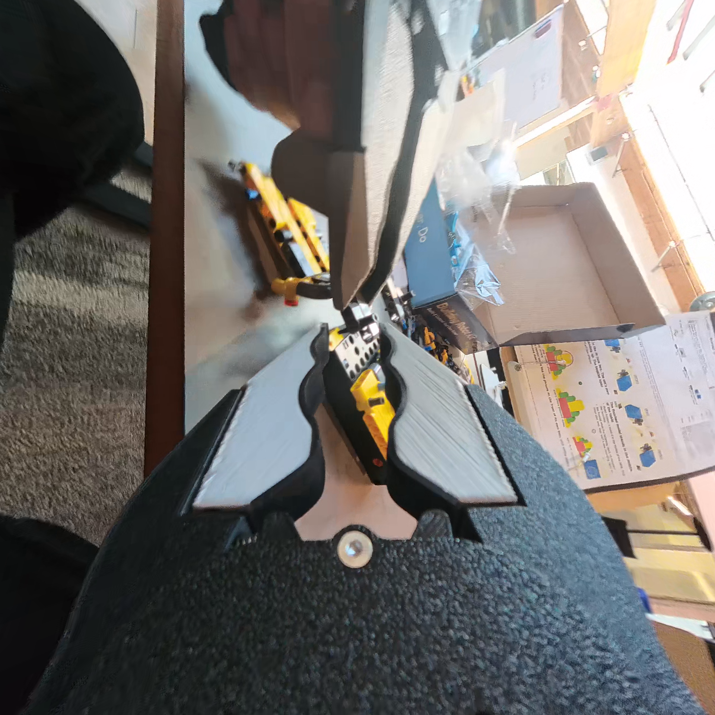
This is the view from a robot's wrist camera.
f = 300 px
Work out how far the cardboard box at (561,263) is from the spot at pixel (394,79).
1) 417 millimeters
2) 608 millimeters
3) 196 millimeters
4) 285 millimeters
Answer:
2
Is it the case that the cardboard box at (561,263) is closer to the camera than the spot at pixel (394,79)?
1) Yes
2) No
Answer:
2
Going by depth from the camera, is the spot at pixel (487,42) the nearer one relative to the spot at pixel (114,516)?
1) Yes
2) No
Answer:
2
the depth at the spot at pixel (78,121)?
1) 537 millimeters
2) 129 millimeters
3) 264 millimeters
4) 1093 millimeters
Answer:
3
